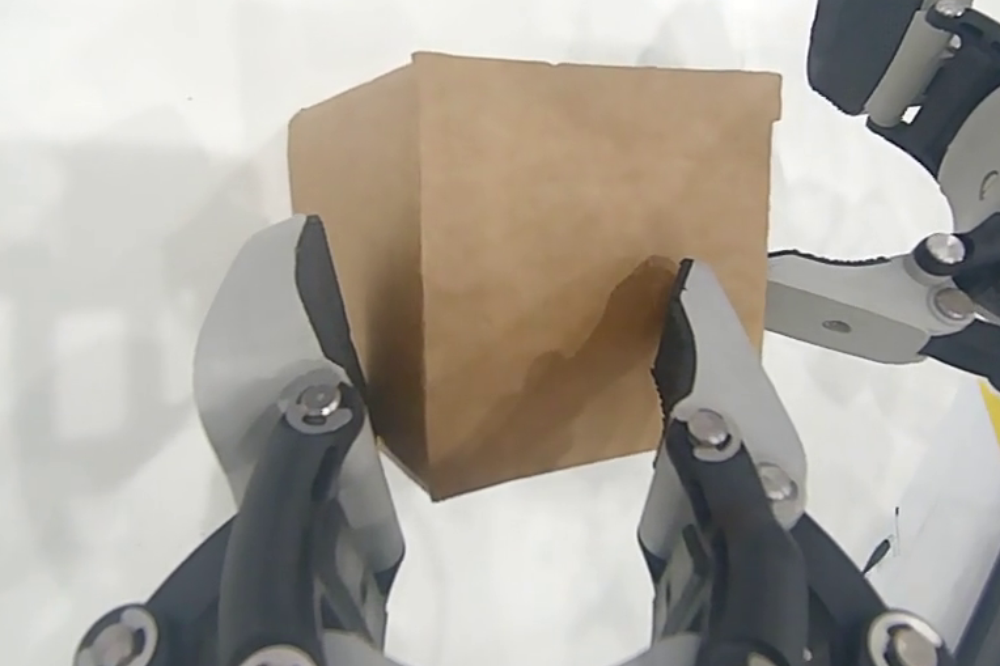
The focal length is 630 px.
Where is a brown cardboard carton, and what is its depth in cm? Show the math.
Position in the image: (515, 217)
Edges: (513, 478), (537, 63)
Apparent size = √((537 - 513)² + (478 - 63)²) = 416 px
Physical size ≈ 7.9 cm
Depth = focal length · physical size / apparent size = 630 · 7.9 / 416 = 12.0 cm
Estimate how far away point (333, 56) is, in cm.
17.5
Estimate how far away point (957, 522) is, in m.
1.775
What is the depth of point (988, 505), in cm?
189.3
